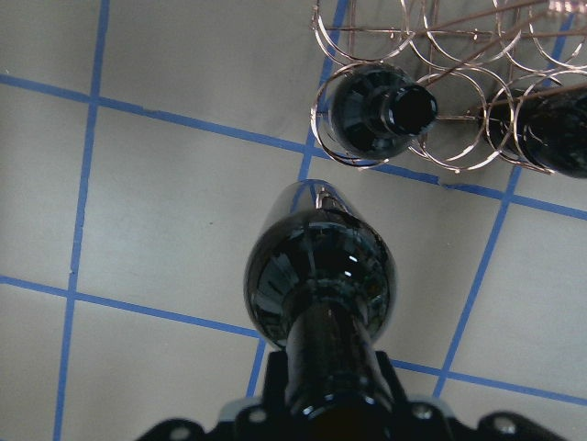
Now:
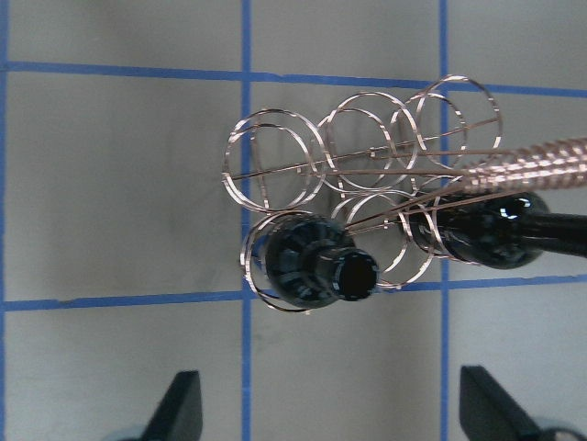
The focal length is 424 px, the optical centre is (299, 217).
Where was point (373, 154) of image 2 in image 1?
[476, 37]
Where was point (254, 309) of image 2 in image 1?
[312, 165]
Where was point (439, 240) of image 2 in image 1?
[515, 137]
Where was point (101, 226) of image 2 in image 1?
[191, 47]
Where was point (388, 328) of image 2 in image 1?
[435, 221]
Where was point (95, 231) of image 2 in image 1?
[186, 51]
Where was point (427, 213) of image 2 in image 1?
[513, 105]
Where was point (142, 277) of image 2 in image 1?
[218, 107]
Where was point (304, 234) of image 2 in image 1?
[377, 80]
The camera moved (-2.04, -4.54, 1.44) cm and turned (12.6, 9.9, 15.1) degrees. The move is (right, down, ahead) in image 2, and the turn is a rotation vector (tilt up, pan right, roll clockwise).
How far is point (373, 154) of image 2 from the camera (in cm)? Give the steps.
Match in image 1: (476, 37)
Lens distortion: small
Corrected for the turn = (476, 37) rotated by (-12.6, -9.9, -15.1) degrees = (352, 118)
Shift in y = 118 - 154 = -36 px
Pixels from centre = 118 - 217 = -99 px
Depth = (focal length · move down - pixels from centre · move ahead) / shift = (424 · (-4.54) - (-99) · 1.44) / (-36) = (-1924.96 - (-142.56)) / (-36) = -1782.4 / (-36) = 49.5 cm
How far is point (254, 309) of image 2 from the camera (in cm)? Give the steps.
Match in image 1: (312, 165)
Lens distortion: small
Corrected for the turn = (312, 165) rotated by (-12.6, -9.9, -15.1) degrees = (237, 266)
Shift in y = 266 - 309 = -43 px
Pixels from centre = 266 - 217 = 49 px
Depth = (focal length · move down - pixels from centre · move ahead) / shift = (424 · (-4.54) - 49 · 1.44) / (-43) = (-1924.96 - 70.56) / (-43) = -1995.52 / (-43) = 46.4 cm
